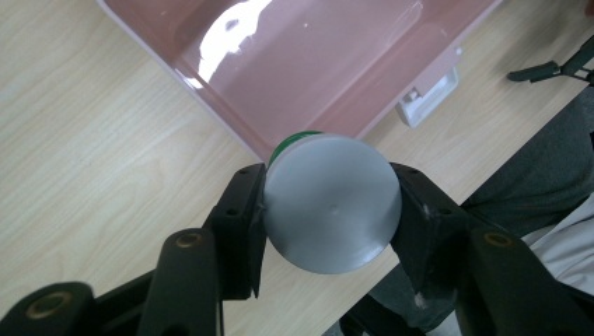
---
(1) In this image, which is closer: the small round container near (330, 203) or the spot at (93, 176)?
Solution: The small round container near (330, 203).
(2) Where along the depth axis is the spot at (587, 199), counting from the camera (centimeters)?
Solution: Approx. 42.1 centimeters.
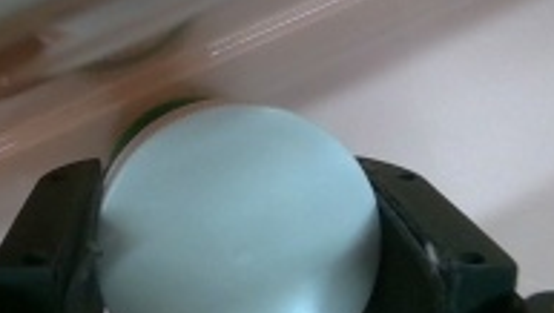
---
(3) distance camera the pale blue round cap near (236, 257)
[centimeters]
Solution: Approx. 8.9 centimeters.
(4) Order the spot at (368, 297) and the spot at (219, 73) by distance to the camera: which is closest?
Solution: The spot at (368, 297).
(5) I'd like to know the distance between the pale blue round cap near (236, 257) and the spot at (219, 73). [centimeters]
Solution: Approx. 6.6 centimeters.
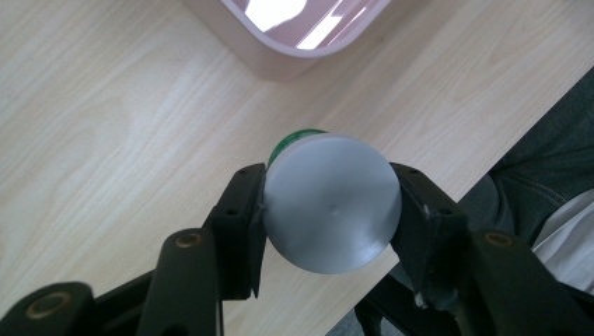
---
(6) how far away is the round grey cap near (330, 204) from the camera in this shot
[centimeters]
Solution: Approx. 8.9 centimeters.
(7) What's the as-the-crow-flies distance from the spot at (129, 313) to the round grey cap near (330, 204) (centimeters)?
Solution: Approx. 5.6 centimeters.
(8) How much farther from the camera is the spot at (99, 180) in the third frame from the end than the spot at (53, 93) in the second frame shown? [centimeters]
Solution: 13.7 centimeters.
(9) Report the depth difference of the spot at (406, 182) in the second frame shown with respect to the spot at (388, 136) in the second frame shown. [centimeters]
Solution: Approx. -5.8 centimeters.
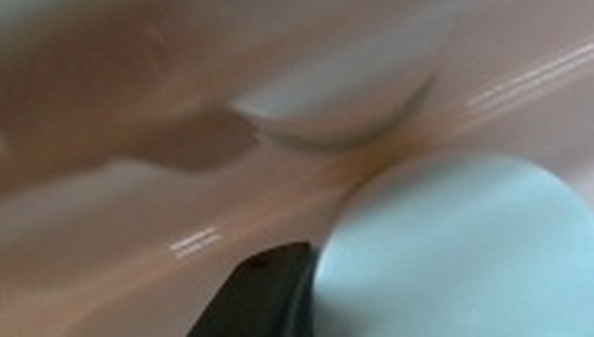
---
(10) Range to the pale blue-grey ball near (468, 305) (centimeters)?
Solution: Approx. 8.5 centimeters.
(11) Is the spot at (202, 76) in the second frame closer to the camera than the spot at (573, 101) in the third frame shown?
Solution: Yes.
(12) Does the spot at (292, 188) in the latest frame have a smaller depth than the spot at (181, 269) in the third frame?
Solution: No.
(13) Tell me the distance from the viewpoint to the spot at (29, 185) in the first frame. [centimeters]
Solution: Approx. 26.3 centimeters.
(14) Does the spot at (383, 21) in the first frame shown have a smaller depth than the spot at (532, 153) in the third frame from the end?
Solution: No.
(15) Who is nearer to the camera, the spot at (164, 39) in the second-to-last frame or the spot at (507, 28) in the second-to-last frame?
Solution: The spot at (164, 39) in the second-to-last frame.
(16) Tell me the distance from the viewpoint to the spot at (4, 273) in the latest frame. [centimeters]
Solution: Approx. 14.5 centimeters.
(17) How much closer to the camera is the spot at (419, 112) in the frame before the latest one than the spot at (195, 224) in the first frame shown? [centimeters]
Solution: 4.6 centimeters.
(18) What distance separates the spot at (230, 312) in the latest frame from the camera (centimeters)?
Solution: Approx. 8.6 centimeters.
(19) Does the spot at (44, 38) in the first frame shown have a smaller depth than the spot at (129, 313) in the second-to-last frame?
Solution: No.
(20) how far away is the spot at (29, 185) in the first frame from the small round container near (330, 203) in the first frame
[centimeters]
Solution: Approx. 30.0 centimeters.
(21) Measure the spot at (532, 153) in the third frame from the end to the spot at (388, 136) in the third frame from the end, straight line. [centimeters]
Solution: Approx. 3.8 centimeters.
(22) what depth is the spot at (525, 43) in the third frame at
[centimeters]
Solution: Approx. 25.0 centimeters.
